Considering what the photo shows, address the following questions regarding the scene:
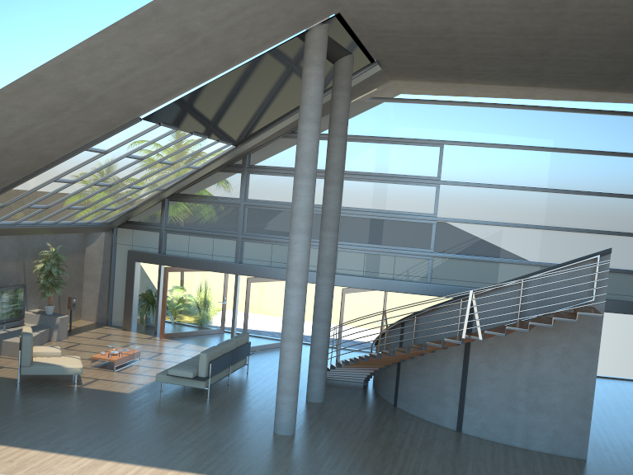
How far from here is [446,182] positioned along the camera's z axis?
18.0 meters

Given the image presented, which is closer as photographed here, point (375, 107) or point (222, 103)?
point (222, 103)

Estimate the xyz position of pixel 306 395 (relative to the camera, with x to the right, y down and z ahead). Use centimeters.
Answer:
(-20, 322, 1481)

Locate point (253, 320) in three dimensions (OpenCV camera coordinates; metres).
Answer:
(-1.64, 2.17, 19.01)

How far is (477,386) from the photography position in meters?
13.3

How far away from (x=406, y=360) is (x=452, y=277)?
13.3 ft

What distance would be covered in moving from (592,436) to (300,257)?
6734 mm

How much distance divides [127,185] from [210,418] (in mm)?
6555

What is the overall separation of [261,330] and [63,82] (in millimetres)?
10456

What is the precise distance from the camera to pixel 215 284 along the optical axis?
20945 millimetres

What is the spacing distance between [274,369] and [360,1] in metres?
9.08

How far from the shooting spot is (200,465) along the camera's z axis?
1064cm

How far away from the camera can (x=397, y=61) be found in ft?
51.5

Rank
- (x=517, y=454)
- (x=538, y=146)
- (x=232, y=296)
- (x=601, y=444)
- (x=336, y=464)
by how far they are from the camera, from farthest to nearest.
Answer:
1. (x=232, y=296)
2. (x=538, y=146)
3. (x=601, y=444)
4. (x=517, y=454)
5. (x=336, y=464)

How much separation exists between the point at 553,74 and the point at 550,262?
4.56m

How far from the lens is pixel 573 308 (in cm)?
1135

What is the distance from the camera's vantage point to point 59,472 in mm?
9854

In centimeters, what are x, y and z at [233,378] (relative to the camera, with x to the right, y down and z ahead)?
(-184, 312, 1599)

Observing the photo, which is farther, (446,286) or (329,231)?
(446,286)

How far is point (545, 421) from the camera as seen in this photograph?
12.8m

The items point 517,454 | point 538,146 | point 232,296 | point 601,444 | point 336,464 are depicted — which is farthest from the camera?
point 232,296

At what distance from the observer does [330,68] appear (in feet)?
48.4
